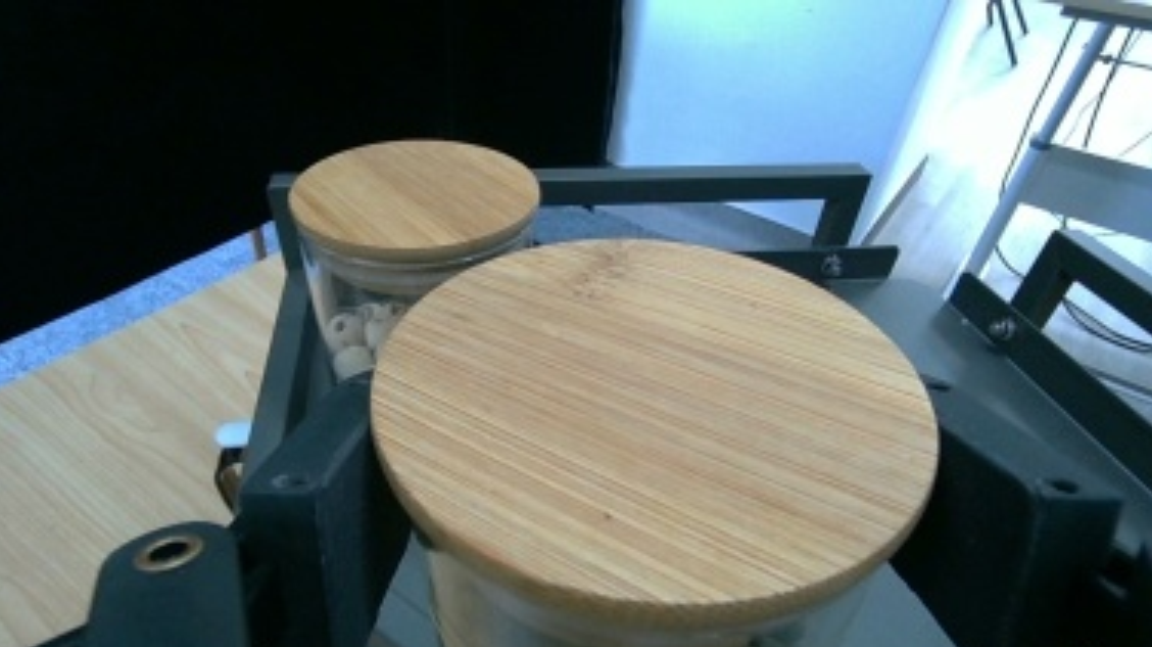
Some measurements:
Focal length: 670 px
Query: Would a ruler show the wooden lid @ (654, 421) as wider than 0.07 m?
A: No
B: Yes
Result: A
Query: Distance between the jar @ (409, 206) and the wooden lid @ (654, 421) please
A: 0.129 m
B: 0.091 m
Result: A
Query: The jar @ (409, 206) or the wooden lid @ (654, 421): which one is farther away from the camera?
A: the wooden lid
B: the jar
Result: B
